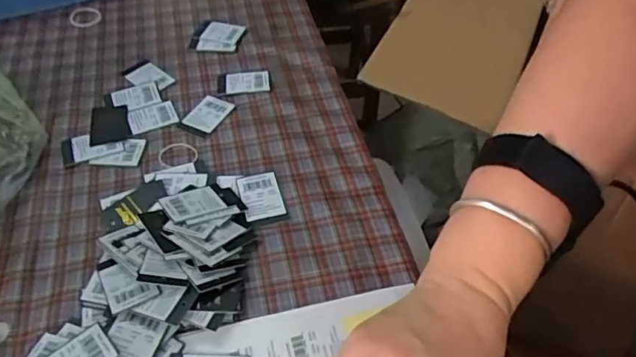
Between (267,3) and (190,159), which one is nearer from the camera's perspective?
(190,159)

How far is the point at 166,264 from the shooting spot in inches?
13.94

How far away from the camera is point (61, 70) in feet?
1.72

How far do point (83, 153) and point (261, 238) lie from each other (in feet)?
0.57

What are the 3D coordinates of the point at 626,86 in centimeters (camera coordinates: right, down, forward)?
(16.1, -4.8, 28.3)

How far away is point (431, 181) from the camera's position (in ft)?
3.90

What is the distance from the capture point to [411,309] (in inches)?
11.09

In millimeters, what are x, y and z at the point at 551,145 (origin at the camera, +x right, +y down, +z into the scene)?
(123, -17, 285)

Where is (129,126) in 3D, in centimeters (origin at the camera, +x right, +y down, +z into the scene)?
(-16.7, -4.6, 47.9)

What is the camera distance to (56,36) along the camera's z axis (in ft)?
1.84

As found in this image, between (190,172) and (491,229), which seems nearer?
(491,229)

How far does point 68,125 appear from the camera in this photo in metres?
0.47

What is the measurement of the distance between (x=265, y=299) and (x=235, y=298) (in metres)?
0.02

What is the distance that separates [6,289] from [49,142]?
0.467ft

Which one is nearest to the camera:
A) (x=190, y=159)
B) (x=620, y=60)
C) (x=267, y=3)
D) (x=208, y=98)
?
(x=620, y=60)

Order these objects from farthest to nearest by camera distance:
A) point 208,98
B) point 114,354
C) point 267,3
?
point 267,3 > point 208,98 > point 114,354

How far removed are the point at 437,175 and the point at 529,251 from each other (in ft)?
3.03

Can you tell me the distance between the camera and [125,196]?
414 mm

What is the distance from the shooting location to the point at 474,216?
0.30 m

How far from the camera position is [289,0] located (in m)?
0.60

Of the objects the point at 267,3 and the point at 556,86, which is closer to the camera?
the point at 556,86

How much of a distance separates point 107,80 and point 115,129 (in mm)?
69

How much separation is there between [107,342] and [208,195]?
0.13m
